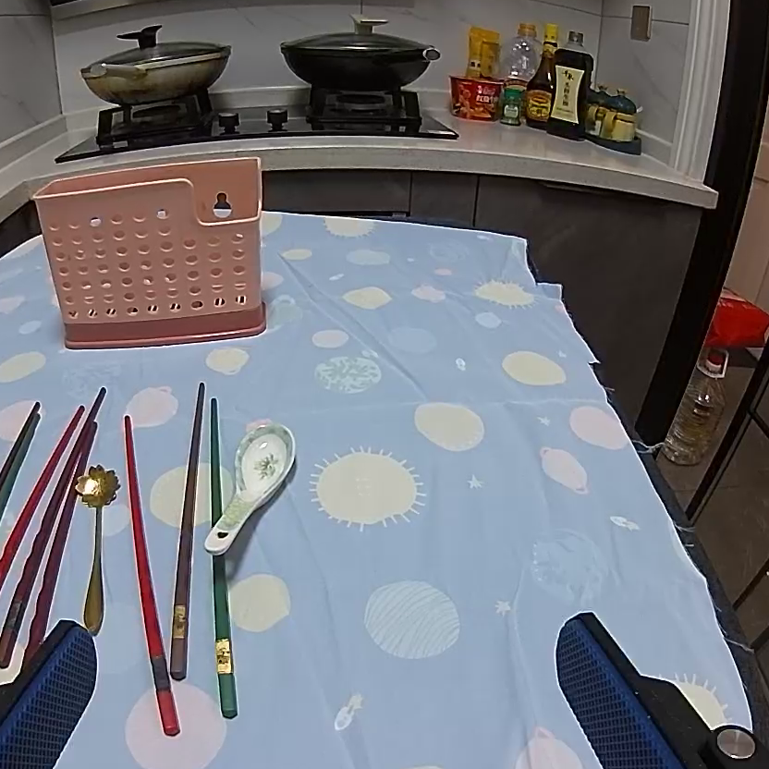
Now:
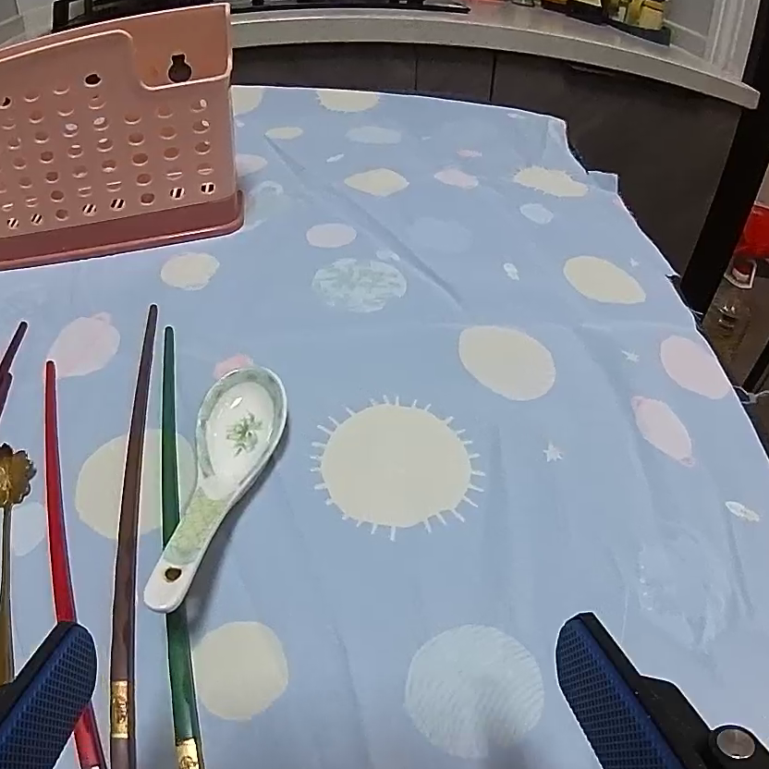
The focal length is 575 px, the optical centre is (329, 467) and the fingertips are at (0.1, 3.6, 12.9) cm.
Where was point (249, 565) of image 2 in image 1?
[267, 543]
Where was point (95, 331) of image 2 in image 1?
[160, 398]
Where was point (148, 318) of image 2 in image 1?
[198, 392]
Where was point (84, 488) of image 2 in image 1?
[156, 496]
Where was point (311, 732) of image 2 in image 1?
[304, 639]
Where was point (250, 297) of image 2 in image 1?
[270, 381]
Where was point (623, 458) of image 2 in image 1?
[529, 487]
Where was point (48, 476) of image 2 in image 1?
[129, 488]
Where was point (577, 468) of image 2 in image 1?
[495, 492]
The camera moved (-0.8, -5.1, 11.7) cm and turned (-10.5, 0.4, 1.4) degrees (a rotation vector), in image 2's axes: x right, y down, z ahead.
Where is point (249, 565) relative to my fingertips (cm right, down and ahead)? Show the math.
Match in image 1: (267, 543)
Lens distortion: small
With the camera's turn undone = (267, 543) rotated by (10.5, -0.4, -1.4) degrees = (264, 439)
Disparity in y = 439 - 565 = -126 px
Pixels from centre = 439 - 467 = -28 px
Depth = (focal length * move down - pixels from centre * move ahead) / disparity = (575 * (-5.1) - (-28) * 11.7) / (-126) = (-2932.5 - (-327.6)) / (-126) = -2604.9 / (-126) = 20.7 cm
Right of the camera = (x - centre x) * depth / focal length = (249 - 329) * 20.7 / 575 = -2.9 cm
Down from the camera = (y - centre y) * depth / focal length = (565 - 467) * 20.7 / 575 = 3.5 cm
From the fingertips = (right, down, depth) - fingertips = (-2.9, 3.5, 20.7) - (0.1, 3.6, 12.9) = (-3.0, -0.1, 7.8) cm
Would the fingertips close on that exact spot? no
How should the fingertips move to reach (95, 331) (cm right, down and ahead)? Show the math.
Match in image 1: (160, 398)
Lens distortion: too large to triangulate
Depth ≈ 28.6 cm
Right of the camera ≈ -12.6 cm
Down from the camera ≈ -7.3 cm
From the fingertips = (right, down, depth) - fingertips = (-12.6, -7.3, 28.6) - (0.1, 3.6, 12.9) = (-12.7, -10.9, 15.7) cm
Would the fingertips close on that exact spot? no
